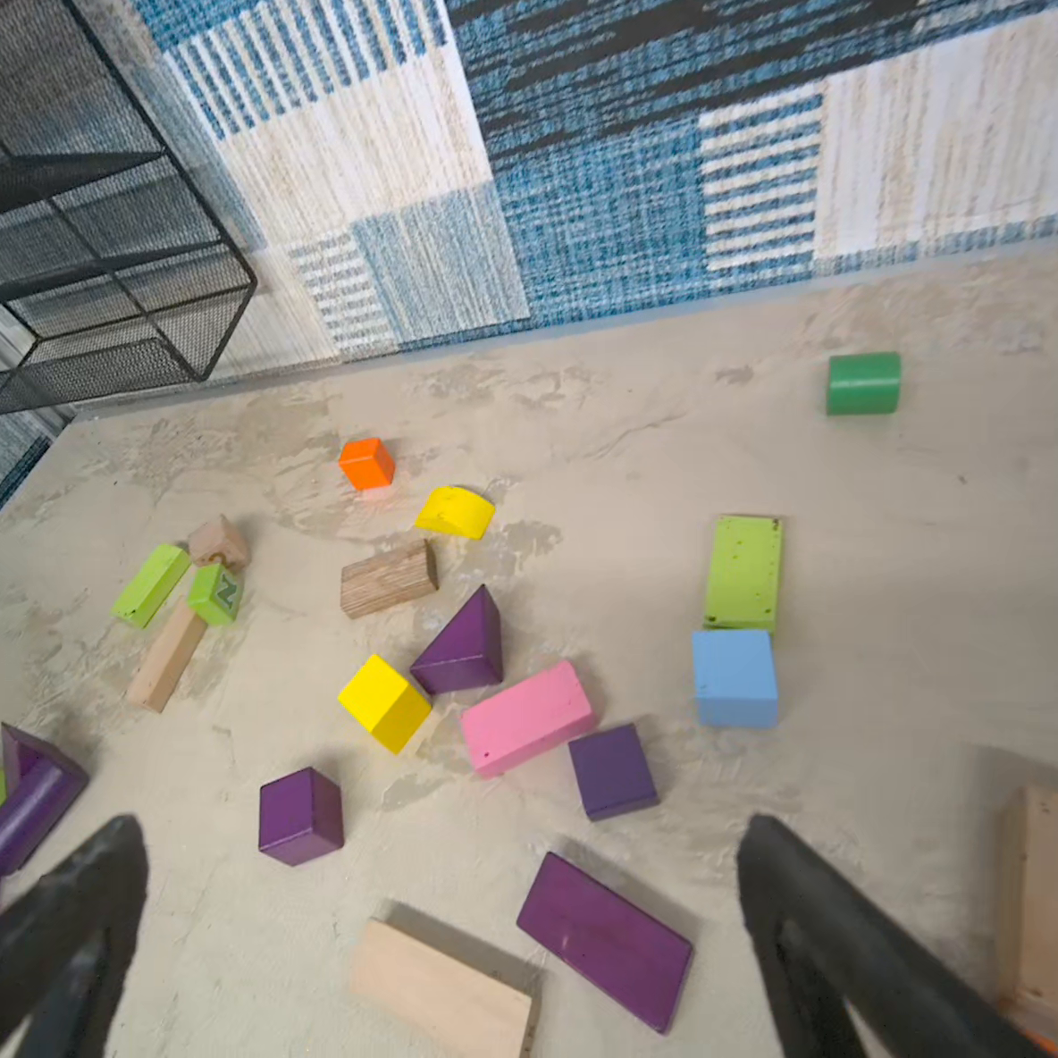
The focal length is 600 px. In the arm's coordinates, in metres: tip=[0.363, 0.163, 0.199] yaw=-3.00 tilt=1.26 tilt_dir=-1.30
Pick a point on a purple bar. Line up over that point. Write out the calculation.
Purple bar: pixel (588, 926)
Going straight down, the gripper lands at: (627, 1016)
Gap right in the picture ≈ -0.008 m
Gap up in the picture ≈ 0.025 m
Picture right, in the arm's axes = (cos(yaw), sin(yaw)) = (cos(-3.00), sin(-3.00)) = (-0.990, -0.141)
Picture up, in the arm's axes = (-sin(yaw), cos(yaw)) = (0.141, -0.990)
Move = gap right × picture right + gap up × picture up = -0.008 × (-0.990, -0.141) + 0.025 × (0.141, -0.990) = (0.011, -0.024) m
Goal = tip + move = (0.363, 0.163) + (0.011, -0.024) = (0.374, 0.139) m
Distance to move = √(0.011² + (-0.024)²) = 0.026 m
Lined up to begin with (within 0.02 m)? 0.026 ≥ 0.02, so no
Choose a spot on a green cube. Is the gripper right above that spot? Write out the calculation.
Green cube: pixel (743, 591)
Going straight down, the gripper lands at: (627, 1016)
Gap right in the picture ≈ 0.084 m
Gap up in the picture ≈ 0.145 m
Picture right, in the arm's axes = (cos(yaw), sin(yaw)) = (cos(-3.00), sin(-3.00)) = (-0.990, -0.141)
Picture up, in the arm's axes = (-sin(yaw), cos(yaw)) = (0.141, -0.990)
Move = gap right × picture right + gap up × picture up = 0.084 × (-0.990, -0.141) + 0.145 × (0.141, -0.990) = (-0.063, -0.155) m
Goal = tip + move = (0.363, 0.163) + (-0.063, -0.155) = (0.300, 0.008) m
Distance to move = √((-0.063)² + (-0.155)²) = 0.167 m
Lined up (within 0.02 m)? 0.167 ≥ 0.02, so no
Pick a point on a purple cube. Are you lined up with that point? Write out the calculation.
Purple cube: pixel (302, 832)
Going straight down, the gripper lands at: (627, 1016)
Gap right in the picture ≈ -0.131 m
Gap up in the picture ≈ 0.065 m
Picture right, in the arm's axes = (cos(yaw), sin(yaw)) = (cos(-3.00), sin(-3.00)) = (-0.990, -0.141)
Picture up, in the arm's axes = (-sin(yaw), cos(yaw)) = (0.141, -0.990)
Move = gap right × picture right + gap up × picture up = -0.131 × (-0.990, -0.141) + 0.065 × (0.141, -0.990) = (0.139, -0.046) m
Goal = tip + move = (0.363, 0.163) + (0.139, -0.046) = (0.502, 0.117) m
Distance to move = √(0.139² + (-0.046)²) = 0.146 m
Lined up (within 0.02 m)? 0.146 ≥ 0.02, so no
